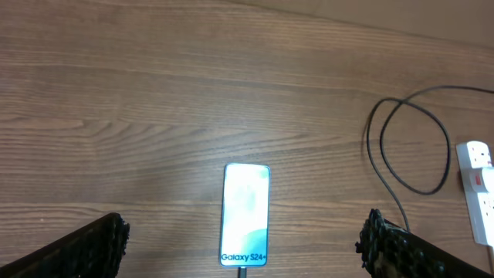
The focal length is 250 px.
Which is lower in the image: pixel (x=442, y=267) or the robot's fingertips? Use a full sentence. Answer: Pixel (x=442, y=267) is lower in the image.
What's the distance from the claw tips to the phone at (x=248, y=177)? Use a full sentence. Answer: The phone lies roughly 12.7 inches from the fingertips.
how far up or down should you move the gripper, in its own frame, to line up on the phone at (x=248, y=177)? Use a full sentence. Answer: Go 6.6 inches down.
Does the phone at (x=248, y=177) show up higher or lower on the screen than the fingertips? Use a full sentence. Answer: The phone at (x=248, y=177) is higher in the camera image.
